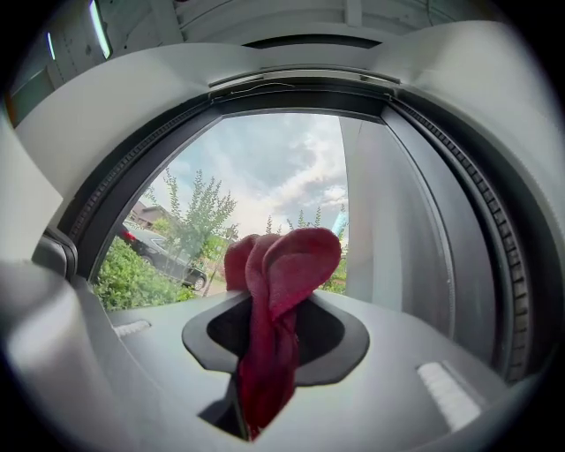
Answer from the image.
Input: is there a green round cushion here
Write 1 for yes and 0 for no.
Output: 0
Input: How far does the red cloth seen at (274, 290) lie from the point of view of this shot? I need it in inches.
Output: 3.3 inches
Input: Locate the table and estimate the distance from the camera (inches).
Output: I can't find the table in this picture.
